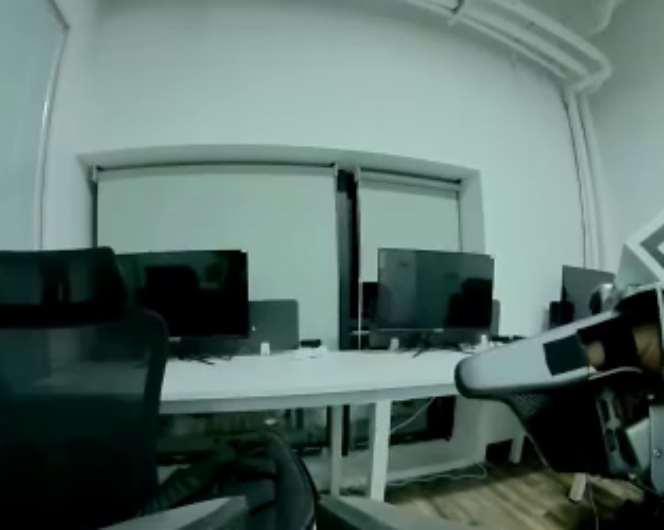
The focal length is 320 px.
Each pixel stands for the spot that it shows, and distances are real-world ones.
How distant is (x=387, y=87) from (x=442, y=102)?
38.1cm

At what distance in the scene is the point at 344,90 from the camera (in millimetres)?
1829

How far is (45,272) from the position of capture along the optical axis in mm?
576

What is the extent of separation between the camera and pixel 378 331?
1.493m

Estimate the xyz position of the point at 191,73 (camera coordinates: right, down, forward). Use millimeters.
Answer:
(-709, -1078, 1591)

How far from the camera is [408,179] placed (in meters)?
2.074

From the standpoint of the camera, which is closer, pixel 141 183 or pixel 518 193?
pixel 141 183

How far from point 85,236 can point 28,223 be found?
465mm

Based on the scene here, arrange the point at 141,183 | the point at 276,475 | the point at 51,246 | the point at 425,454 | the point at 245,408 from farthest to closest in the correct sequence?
the point at 425,454 → the point at 141,183 → the point at 51,246 → the point at 245,408 → the point at 276,475

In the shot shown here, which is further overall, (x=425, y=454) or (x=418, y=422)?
(x=418, y=422)

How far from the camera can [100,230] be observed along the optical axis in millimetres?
1483

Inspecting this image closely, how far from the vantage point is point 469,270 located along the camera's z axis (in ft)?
5.166

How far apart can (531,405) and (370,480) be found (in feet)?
3.421

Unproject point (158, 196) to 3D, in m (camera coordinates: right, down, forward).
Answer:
(-0.912, -0.405, 1.598)

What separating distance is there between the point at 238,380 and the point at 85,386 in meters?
0.511

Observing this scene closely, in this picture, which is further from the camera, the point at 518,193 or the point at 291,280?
the point at 518,193

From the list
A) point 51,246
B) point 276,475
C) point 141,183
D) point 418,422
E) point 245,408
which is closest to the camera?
point 276,475

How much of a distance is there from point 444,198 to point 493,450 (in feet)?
5.573

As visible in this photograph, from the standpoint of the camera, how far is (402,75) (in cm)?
196.5

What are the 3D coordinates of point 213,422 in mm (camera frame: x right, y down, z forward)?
(-900, 1194, 2136)

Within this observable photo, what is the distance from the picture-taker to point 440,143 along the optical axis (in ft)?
6.462

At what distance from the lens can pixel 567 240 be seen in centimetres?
223.9

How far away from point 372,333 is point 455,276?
19.16 inches
